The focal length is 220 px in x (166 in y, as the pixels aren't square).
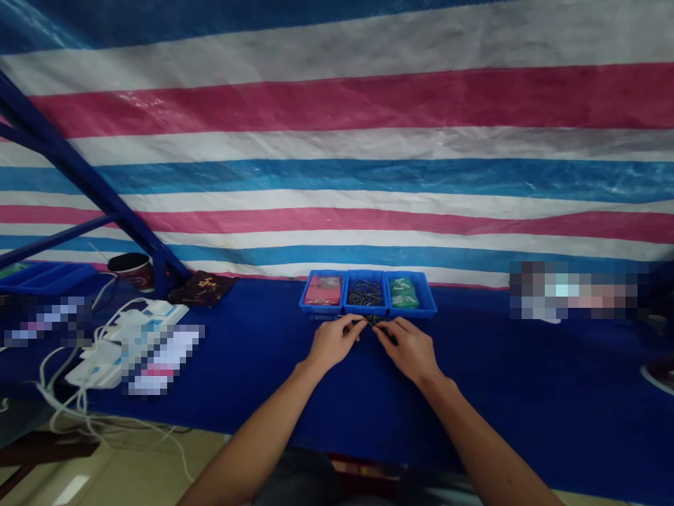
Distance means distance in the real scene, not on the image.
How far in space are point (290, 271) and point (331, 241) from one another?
16.7cm

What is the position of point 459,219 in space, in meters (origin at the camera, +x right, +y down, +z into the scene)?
(0.242, -0.088, 0.442)

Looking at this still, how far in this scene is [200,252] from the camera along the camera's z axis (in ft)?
1.930

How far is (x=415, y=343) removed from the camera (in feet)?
1.215

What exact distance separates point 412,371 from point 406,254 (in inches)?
12.54

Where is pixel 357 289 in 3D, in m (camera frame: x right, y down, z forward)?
(0.053, 0.124, 0.570)

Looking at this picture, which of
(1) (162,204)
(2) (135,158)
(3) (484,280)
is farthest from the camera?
(3) (484,280)

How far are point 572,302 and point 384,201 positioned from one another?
1.467ft

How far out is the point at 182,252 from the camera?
596 millimetres

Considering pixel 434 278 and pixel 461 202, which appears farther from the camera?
pixel 434 278

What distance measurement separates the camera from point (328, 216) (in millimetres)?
502

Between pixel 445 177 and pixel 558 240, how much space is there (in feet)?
1.050

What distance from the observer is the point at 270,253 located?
1.904ft

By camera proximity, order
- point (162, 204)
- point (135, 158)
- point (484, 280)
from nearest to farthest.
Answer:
point (135, 158)
point (162, 204)
point (484, 280)

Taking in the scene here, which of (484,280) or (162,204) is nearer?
(162,204)

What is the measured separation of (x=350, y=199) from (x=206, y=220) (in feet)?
1.097

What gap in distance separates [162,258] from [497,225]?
0.818 m

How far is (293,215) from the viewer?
50.5 centimetres

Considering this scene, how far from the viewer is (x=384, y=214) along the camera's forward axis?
47.7 centimetres

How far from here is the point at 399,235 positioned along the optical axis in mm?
521

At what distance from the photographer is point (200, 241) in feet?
1.795

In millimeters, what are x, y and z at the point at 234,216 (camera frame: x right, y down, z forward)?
(-235, -110, 495)

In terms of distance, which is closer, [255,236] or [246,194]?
[246,194]
